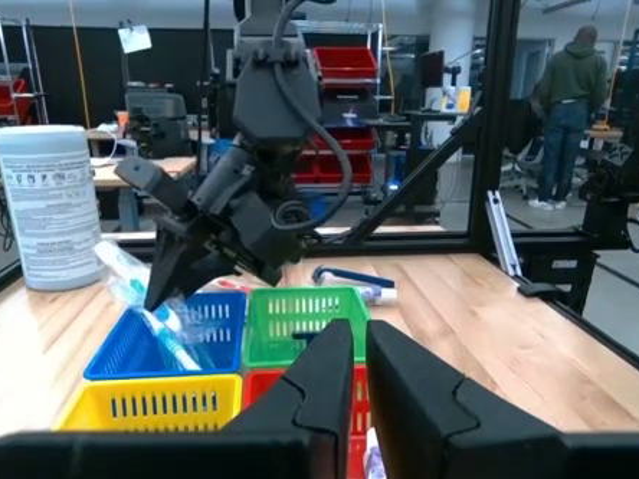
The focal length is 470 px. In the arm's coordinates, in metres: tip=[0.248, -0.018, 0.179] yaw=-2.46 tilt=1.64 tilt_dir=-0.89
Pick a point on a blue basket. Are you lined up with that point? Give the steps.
Blue basket: at (115, 351)
Going straight down, the gripper lands: below the image
Error right in the image ≈ -0.174 m
Error up in the image ≈ 0.246 m
Image right, in the arm's axes = (cos(yaw), sin(yaw)) = (cos(-2.46), sin(-2.46)) = (-0.777, -0.630)
Image up, in the arm's axes = (-sin(yaw), cos(yaw)) = (0.630, -0.777)
Move = error right × image right + error up × image up = -0.174 × (-0.777, -0.630) + 0.246 × (0.630, -0.777) = (0.290, -0.082) m
Target = tip + move = (0.248, -0.018) + (0.290, -0.082) = (0.538, -0.100) m
Distance to move = √(0.290² + (-0.082)²) = 0.301 m
Lined up (within 0.02 m)? 0.301 ≥ 0.02, so no
